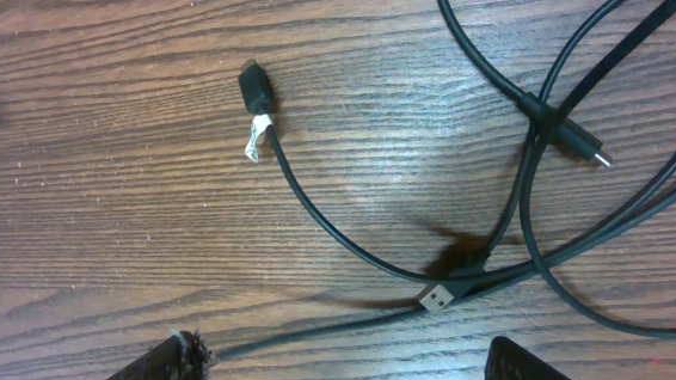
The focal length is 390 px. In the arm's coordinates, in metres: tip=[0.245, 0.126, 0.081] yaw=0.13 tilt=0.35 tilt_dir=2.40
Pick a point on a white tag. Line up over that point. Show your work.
White tag: pixel (262, 121)
Going straight down, the gripper lands at: (395, 256)
Error right in the picture ≈ -0.059 m
Error up in the picture ≈ 0.062 m
Picture right, in the arm's axes = (cos(yaw), sin(yaw)) = (cos(0.13), sin(0.13)) = (0.992, 0.130)
Picture up, in the arm's axes = (-sin(yaw), cos(yaw)) = (-0.130, 0.992)
Move = error right × picture right + error up × picture up = -0.059 × (0.992, 0.130) + 0.062 × (-0.130, 0.992) = (-0.067, 0.054) m
Target = tip + move = (0.245, 0.126) + (-0.067, 0.054) = (0.178, 0.180) m
Length of the move = √((-0.067)² + 0.054²) = 0.086 m
Already lined up (within 0.02 m)? 0.086 ≥ 0.02, so no
